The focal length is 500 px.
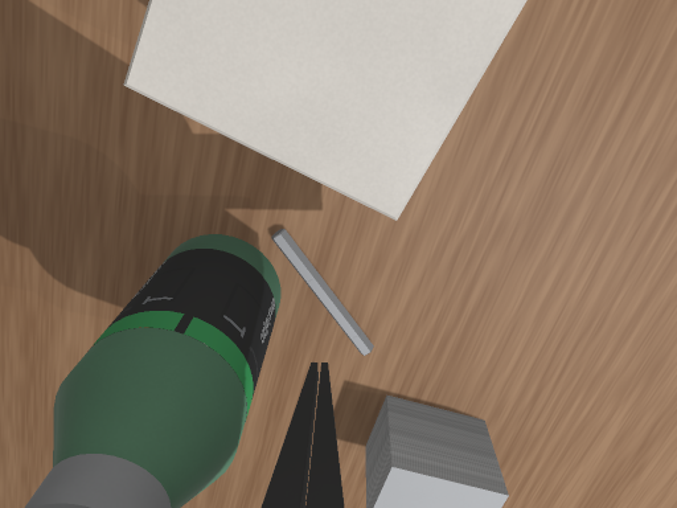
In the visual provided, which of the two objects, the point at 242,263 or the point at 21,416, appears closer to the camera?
the point at 242,263

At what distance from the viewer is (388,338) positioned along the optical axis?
0.729 ft

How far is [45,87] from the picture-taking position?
0.604ft

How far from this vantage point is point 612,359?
0.729ft

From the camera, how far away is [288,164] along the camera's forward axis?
0.109 m

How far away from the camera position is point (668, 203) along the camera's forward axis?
192 mm

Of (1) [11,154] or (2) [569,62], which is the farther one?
(1) [11,154]

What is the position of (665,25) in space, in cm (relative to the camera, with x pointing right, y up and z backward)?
(11.0, 7.7, -16.8)

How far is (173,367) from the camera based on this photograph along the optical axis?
0.425 feet

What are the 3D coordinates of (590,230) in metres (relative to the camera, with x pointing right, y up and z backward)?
(0.100, 0.009, -0.198)

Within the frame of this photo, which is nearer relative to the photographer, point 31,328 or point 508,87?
point 508,87

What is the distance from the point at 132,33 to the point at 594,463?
10.95 inches

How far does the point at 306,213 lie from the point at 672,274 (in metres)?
0.152

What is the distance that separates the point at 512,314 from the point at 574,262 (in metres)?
0.033

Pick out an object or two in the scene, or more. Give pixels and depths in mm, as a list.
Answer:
- block (431, 459): 206 mm
- box (324, 80): 101 mm
- bottle (165, 382): 127 mm

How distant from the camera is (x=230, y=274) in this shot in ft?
0.587

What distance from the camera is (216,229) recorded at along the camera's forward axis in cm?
20.4

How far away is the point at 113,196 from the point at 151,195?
16 millimetres
